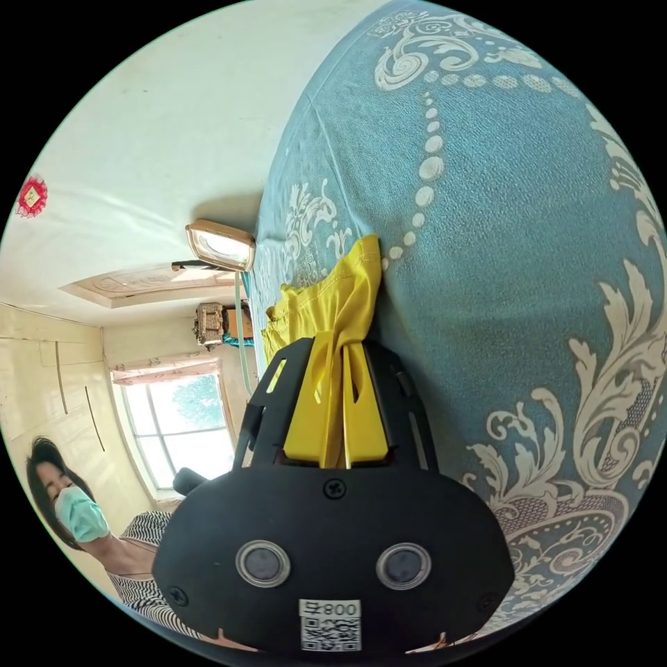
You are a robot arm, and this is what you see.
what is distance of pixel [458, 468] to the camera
It's roughly 4.4 in from the lens.

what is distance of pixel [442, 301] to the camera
It's roughly 4.9 in from the lens.

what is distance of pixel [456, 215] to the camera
It's roughly 3.9 in from the lens.

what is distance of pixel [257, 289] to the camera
It's roughly 39.3 in from the lens.

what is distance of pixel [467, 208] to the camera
It's roughly 3.6 in from the lens.

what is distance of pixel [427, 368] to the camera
It's roughly 5.5 in from the lens.

